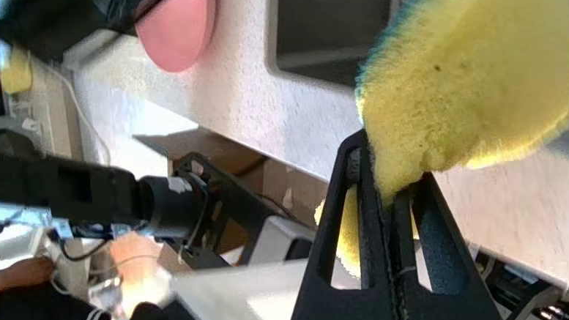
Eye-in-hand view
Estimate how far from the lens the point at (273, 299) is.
42.6 centimeters

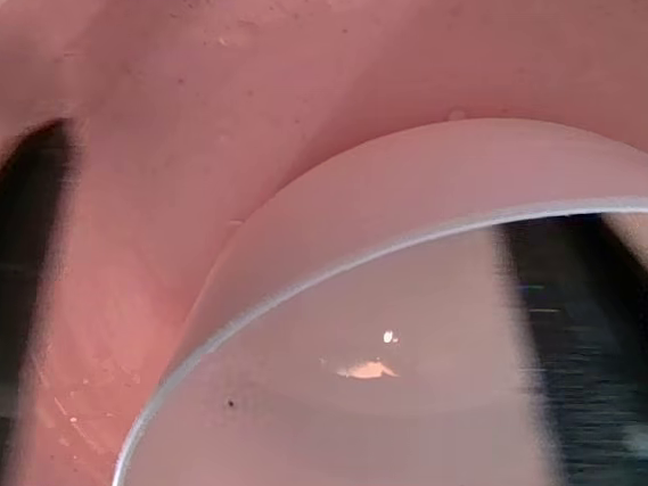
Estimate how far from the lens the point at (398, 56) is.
13.0 centimeters

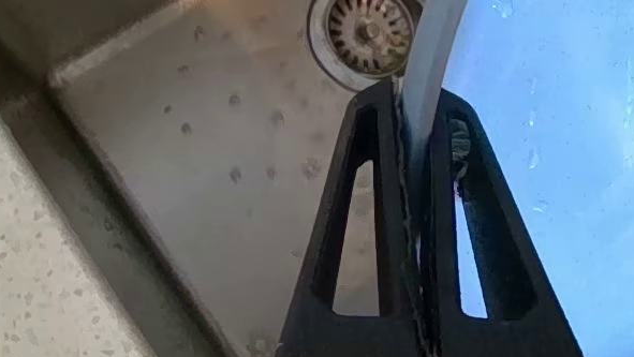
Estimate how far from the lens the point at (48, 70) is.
50.6 centimeters

